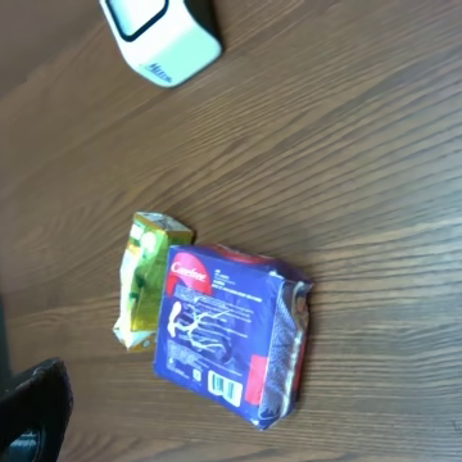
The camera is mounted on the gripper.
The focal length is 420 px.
In the camera's view, should the gripper head right or left to get from the blue-purple packet seen at <231, 338> to the green packet seen at <158, 231>?
Left

Sharing only one half of the picture, right or left, which half would mostly leave out the green packet seen at <158, 231>?
Right

